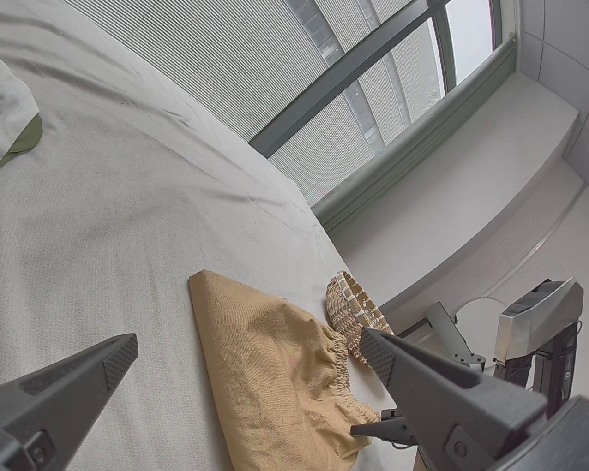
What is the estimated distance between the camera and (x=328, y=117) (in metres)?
1.39

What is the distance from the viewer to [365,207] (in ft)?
6.86

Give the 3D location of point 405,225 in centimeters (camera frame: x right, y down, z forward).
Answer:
(91.5, -7.3, 194.6)

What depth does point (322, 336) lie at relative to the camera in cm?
33.7

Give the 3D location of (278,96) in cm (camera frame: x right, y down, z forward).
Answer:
(-7.0, -79.7, 125.2)

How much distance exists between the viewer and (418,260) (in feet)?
6.04

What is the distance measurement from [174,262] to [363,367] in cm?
47.9

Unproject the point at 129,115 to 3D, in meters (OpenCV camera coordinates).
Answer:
(-0.292, -0.219, 0.334)

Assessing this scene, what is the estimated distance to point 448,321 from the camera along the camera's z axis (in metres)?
1.92

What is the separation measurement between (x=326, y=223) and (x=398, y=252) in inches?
24.63

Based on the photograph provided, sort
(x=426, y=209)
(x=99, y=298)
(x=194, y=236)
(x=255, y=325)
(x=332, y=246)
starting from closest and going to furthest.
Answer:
(x=99, y=298) → (x=255, y=325) → (x=194, y=236) → (x=332, y=246) → (x=426, y=209)

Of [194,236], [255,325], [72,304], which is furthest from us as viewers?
[194,236]

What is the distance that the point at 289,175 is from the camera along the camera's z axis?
5.253 feet

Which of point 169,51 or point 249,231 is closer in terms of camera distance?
point 249,231

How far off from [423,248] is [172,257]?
1.97 m

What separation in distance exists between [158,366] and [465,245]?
213.7 cm

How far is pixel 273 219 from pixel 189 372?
0.52 m

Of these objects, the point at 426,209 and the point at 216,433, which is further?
the point at 426,209

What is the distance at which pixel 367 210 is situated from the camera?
6.925 ft

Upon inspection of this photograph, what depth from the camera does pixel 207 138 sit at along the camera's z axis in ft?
2.09

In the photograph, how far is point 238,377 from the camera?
18.5cm

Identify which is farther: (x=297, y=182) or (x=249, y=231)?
(x=297, y=182)

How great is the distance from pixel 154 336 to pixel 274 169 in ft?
4.19
